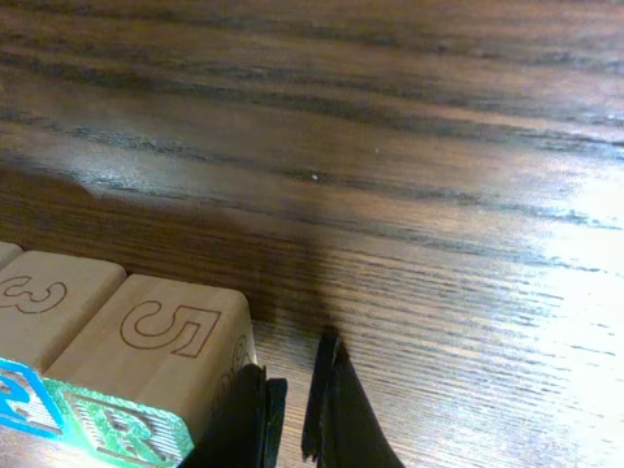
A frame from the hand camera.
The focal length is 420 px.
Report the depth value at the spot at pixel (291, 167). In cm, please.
Somewhere near 7.1cm.
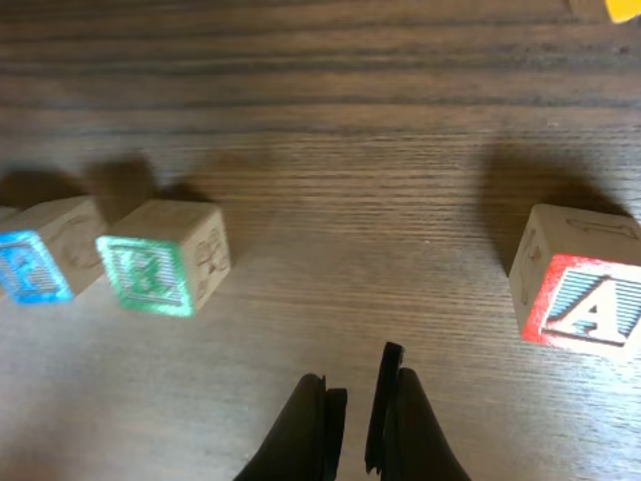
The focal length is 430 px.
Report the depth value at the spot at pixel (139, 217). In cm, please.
Somewhere near 15.4cm.
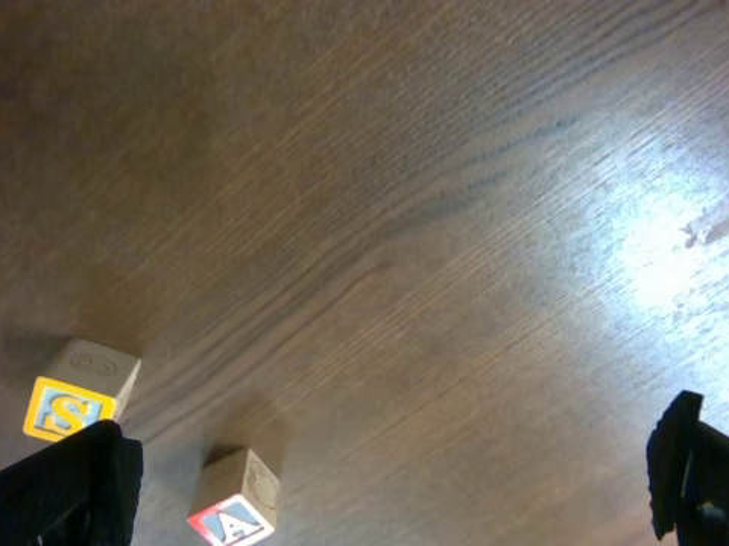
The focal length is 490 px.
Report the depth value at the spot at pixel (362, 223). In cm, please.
Somewhere near 20.9cm.
